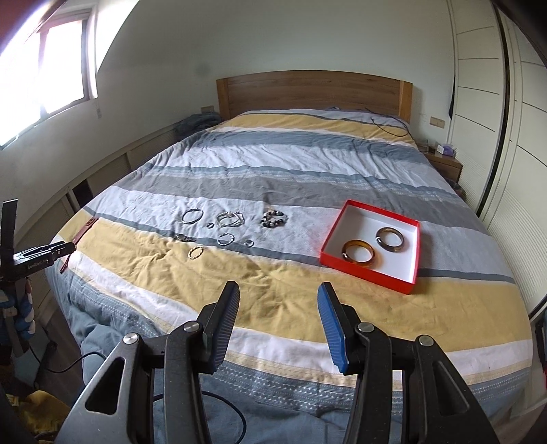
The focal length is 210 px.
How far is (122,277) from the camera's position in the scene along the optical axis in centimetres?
41.1

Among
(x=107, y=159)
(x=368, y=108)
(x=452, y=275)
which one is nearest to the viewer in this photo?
(x=452, y=275)

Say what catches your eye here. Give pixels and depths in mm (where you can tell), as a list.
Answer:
- wooden headboard (313, 91): 1549 mm
- amber bangle (358, 251)
- red box (412, 254): 421 mm
- dark brown bangle (390, 240)
- nightstand (444, 166): 1305 mm

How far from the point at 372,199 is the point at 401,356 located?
2.004 ft

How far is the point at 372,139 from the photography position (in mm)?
1203

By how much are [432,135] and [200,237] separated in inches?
85.81

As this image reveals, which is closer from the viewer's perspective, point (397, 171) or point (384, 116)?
point (397, 171)

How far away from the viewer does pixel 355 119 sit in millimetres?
1363

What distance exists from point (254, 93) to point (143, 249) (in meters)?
1.83

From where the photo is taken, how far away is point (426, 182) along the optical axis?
708mm

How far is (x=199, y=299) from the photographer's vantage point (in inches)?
14.59

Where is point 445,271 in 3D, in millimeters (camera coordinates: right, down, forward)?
(379, 88, 362)

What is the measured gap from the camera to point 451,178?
1.33 metres

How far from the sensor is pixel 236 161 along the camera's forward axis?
0.91m

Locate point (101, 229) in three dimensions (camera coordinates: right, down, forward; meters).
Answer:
(-0.633, -0.012, 0.557)

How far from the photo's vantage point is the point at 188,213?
23.66 inches

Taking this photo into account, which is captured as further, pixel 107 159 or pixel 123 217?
pixel 107 159

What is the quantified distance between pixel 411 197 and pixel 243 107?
1.81 meters
